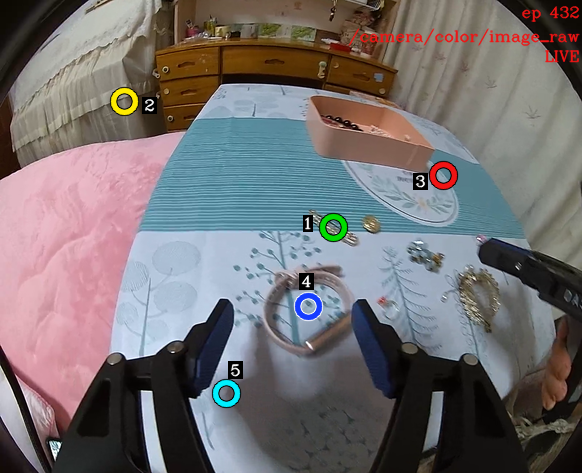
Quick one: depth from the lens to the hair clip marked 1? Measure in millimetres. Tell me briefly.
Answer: About 208 millimeters.
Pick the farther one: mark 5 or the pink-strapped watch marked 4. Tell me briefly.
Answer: The pink-strapped watch marked 4.
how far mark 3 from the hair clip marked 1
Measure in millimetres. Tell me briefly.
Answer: roughly 274 millimeters
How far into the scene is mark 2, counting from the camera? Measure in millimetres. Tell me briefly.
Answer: About 699 millimeters.
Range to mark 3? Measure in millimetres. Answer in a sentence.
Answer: It's 311 millimeters away.
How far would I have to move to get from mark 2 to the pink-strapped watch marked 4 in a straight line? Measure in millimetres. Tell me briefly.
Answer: Close to 1252 millimeters.
